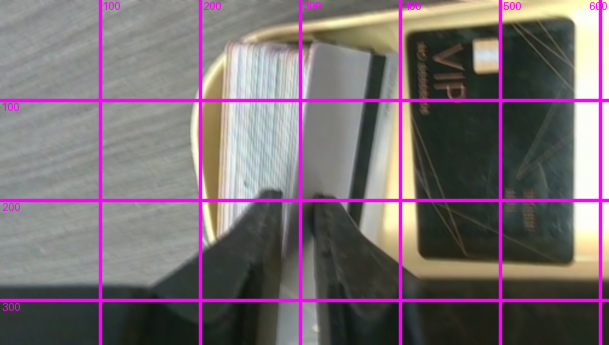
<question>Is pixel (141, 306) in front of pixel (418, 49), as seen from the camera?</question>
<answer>yes</answer>
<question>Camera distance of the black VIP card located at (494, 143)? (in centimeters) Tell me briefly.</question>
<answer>That's 17.2 cm.</answer>
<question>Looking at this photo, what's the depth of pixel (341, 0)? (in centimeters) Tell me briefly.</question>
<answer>Around 19.3 cm.</answer>
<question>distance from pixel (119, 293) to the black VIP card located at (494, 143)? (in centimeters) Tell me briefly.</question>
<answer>Somewhere around 15.7 cm.</answer>
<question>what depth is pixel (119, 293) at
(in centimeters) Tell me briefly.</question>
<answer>About 3.5 cm from the camera.</answer>
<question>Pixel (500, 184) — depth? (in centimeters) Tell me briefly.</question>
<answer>Roughly 17.4 cm from the viewpoint.</answer>
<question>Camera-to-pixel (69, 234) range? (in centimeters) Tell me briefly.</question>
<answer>26.9 cm, roughly.</answer>
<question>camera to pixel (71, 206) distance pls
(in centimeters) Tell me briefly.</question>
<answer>Maybe 26.3 cm.</answer>
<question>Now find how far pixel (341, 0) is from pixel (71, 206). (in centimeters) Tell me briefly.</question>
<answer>Close to 16.9 cm.</answer>
